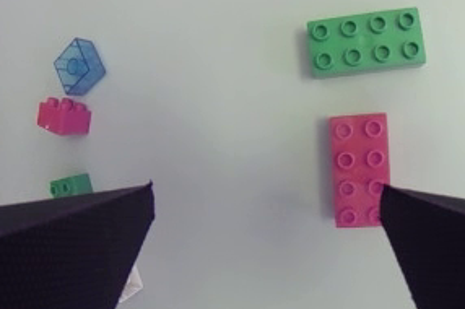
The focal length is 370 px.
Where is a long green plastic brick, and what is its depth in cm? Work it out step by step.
Pixel: (368, 43)
Edge pixels: (309, 49), (422, 35)
Apparent span = sqrt((422 - 309)^2 + (49 - 35)^2) = 114 px
Actual span ≈ 6.3 cm
Depth = focal length * actual span / apparent span = 370 * 6.3 / 114 = 20.4 cm
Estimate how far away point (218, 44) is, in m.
0.24
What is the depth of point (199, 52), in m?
0.24
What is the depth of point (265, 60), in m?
0.23
